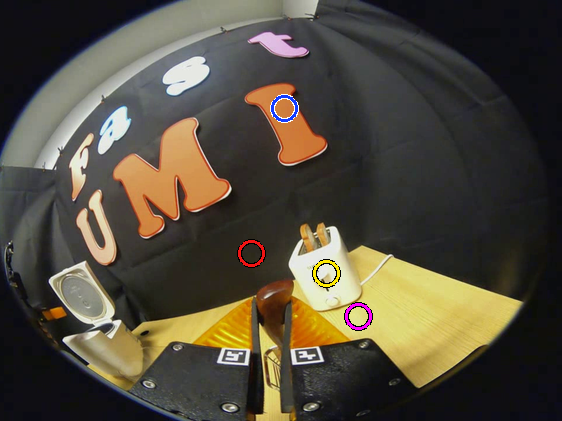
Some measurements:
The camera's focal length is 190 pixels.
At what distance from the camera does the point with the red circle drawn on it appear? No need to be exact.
I'd say 56 centimeters.

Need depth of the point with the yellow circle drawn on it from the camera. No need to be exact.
I'd estimate 35 centimeters.

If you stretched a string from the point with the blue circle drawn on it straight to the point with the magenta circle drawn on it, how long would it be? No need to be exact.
roughly 65 centimeters

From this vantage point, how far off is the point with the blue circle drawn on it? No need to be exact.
That's 50 centimeters.

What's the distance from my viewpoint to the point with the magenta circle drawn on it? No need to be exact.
Roughly 31 centimeters.

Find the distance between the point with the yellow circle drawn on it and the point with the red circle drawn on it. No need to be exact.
They're about 28 centimeters apart.

